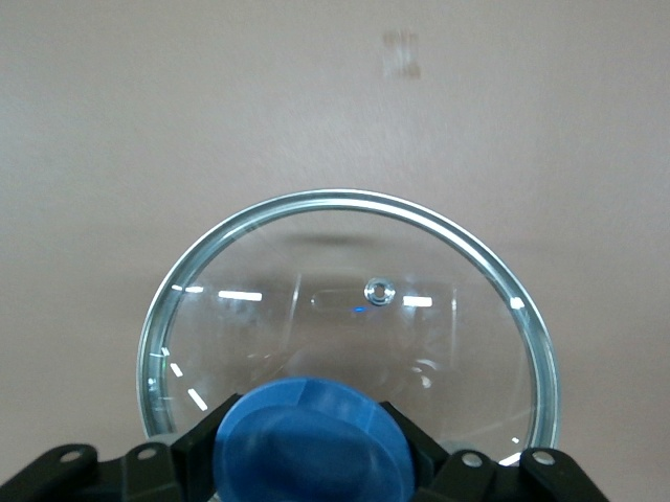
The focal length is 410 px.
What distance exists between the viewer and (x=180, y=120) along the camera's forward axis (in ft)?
0.839

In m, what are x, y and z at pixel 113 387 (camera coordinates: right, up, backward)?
(-0.151, -0.088, -0.270)

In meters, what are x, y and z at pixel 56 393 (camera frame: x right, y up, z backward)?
(-0.189, -0.093, -0.270)

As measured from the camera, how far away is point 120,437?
0.894 feet

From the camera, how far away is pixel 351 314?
0.254 metres

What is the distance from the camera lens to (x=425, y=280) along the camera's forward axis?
254 mm

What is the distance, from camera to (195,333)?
25.8 cm

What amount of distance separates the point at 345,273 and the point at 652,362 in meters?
0.217

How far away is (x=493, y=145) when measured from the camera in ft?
0.849

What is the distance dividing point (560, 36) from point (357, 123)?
13.9cm

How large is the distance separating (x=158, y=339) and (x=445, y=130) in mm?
204

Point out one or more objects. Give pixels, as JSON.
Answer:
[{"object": "glass lid", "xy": [351, 315]}]

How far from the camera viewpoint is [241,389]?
253 millimetres

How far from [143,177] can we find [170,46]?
83mm

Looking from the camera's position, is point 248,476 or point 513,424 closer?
point 248,476

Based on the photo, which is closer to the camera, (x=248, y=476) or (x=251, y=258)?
(x=248, y=476)

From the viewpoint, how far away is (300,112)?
10.08 inches
